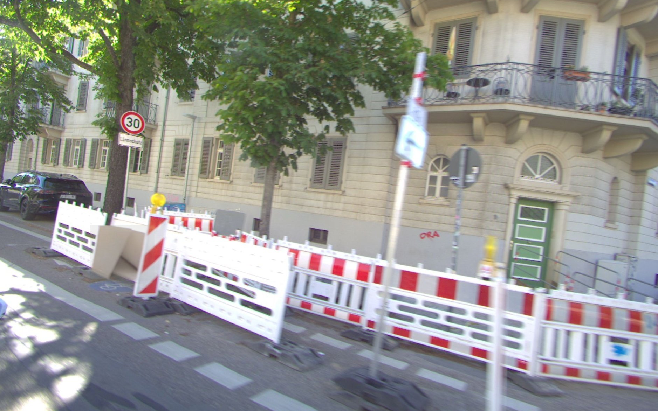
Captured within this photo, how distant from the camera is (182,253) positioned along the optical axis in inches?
194

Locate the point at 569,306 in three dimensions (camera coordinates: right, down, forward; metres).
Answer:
(2.85, 1.15, 4.04)

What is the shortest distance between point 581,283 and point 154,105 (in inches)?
724

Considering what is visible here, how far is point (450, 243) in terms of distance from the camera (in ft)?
31.1

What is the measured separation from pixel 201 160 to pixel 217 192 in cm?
161

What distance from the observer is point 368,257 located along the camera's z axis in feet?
34.2

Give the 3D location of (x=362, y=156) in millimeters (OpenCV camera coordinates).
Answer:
(1048, -1469, 10852)

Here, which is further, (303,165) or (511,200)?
(303,165)

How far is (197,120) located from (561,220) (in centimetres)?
1384

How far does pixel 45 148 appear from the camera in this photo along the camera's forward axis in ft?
77.2

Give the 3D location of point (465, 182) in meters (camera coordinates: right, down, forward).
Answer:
(1.99, -0.32, 5.02)

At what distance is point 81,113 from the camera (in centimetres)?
2127

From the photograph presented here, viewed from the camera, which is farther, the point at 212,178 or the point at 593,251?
the point at 212,178

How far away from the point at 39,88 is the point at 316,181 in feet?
44.8

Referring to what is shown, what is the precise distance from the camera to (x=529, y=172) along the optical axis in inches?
437

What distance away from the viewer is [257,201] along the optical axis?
1299cm

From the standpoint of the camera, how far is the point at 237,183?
13.6 metres

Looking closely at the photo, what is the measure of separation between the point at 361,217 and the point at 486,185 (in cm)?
366

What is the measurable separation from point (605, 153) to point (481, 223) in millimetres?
3722

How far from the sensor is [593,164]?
9030 mm

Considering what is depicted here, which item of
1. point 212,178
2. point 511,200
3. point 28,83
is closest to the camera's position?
point 511,200

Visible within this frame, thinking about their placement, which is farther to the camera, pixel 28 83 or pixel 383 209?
pixel 28 83

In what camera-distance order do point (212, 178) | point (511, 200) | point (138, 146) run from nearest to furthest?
point (511, 200)
point (138, 146)
point (212, 178)
